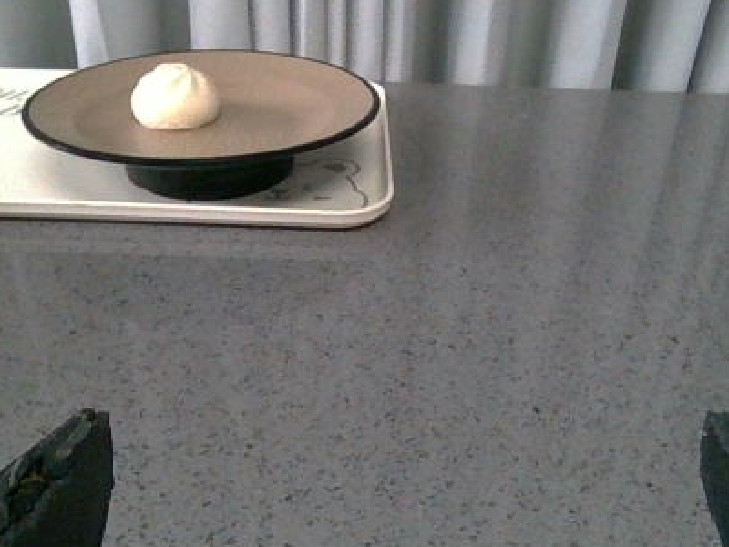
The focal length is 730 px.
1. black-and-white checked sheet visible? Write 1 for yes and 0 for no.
0
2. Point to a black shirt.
The camera can't see the black shirt from here.
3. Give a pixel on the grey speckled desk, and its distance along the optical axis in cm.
480,350, 33.1 cm
